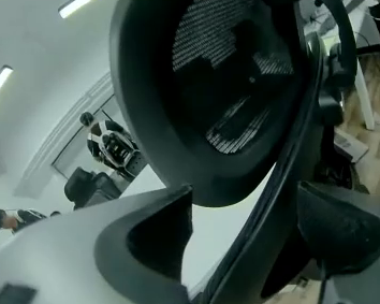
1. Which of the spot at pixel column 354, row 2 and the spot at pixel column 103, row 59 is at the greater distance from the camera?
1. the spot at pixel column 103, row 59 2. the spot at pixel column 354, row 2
1
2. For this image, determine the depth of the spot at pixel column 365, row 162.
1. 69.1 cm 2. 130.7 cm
1
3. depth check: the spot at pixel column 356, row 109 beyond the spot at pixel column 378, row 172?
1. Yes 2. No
1
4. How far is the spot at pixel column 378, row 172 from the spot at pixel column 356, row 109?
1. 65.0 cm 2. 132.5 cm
1
